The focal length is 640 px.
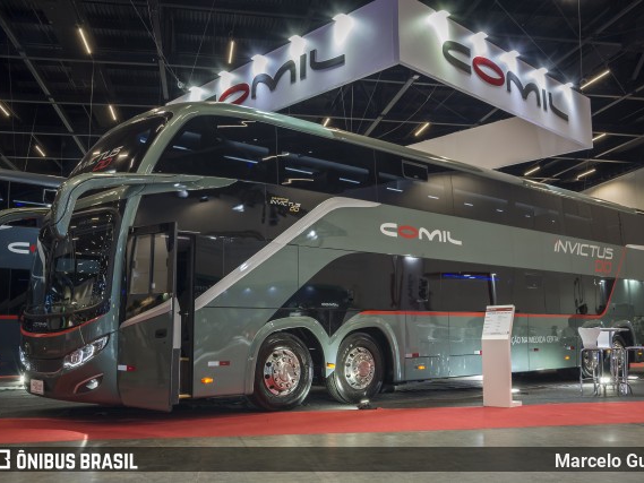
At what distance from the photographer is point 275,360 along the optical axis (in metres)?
8.23

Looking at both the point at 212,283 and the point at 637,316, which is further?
the point at 637,316

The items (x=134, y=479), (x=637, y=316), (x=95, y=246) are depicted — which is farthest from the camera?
(x=637, y=316)

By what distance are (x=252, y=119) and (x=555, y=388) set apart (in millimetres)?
7670

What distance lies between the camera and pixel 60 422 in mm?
7479

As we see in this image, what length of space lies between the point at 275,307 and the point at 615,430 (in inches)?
162

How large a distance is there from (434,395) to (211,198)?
17.6 feet

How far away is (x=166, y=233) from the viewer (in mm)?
6966

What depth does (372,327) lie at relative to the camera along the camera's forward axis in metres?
9.38

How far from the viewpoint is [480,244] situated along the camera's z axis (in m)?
11.0

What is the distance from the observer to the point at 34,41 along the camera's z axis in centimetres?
1445

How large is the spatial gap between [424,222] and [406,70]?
646cm

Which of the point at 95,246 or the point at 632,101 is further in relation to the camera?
the point at 632,101

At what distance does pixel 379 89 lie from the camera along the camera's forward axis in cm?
1728

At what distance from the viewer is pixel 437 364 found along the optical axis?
10.1m

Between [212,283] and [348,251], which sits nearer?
[212,283]

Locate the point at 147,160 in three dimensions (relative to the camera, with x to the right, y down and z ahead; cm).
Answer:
(-197, -92, 723)

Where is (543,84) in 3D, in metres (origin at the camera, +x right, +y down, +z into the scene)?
(3.73, -2.64, 10.69)

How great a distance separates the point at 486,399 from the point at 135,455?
522 cm

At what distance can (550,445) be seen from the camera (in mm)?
5948

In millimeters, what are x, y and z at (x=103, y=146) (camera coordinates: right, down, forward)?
(-2799, -1219, 8207)

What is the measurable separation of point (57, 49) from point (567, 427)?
42.7 feet

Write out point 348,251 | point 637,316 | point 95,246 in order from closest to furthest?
point 95,246
point 348,251
point 637,316
